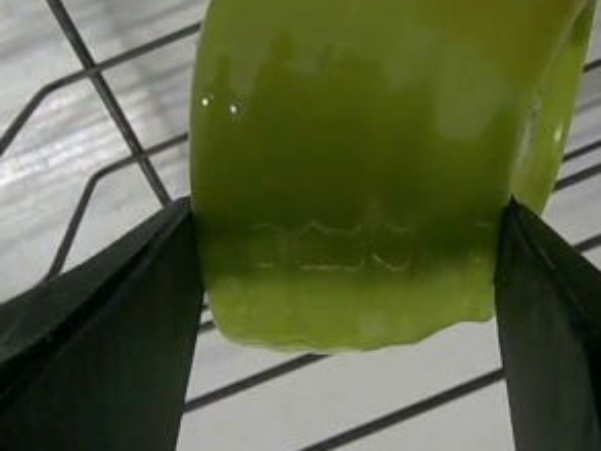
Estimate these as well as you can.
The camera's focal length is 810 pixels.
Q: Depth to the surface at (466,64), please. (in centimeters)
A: 12.6 centimeters from the camera.
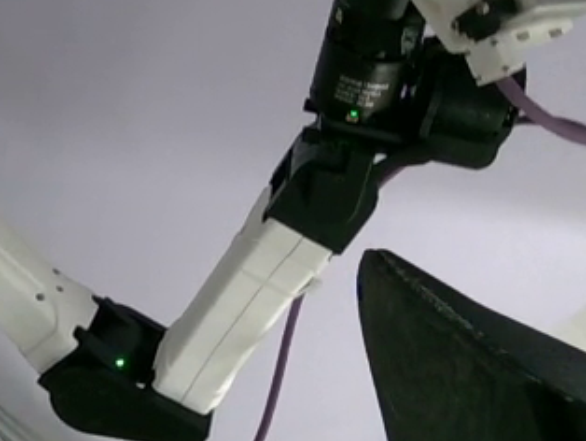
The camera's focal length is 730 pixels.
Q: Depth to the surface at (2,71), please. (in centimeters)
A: 78.5 centimeters from the camera.
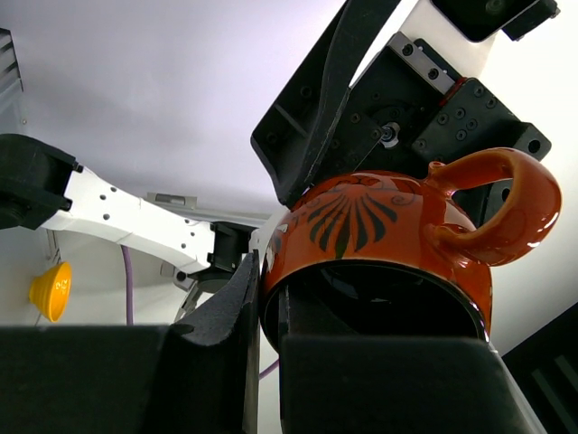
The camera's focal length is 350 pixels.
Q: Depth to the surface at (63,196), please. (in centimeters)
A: 35.4 centimeters from the camera.
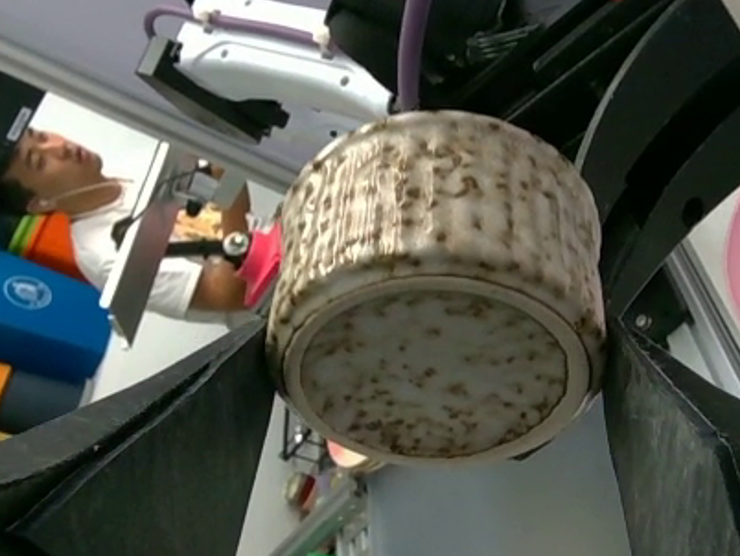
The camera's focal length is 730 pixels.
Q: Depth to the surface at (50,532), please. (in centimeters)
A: 7.4 centimeters from the camera.
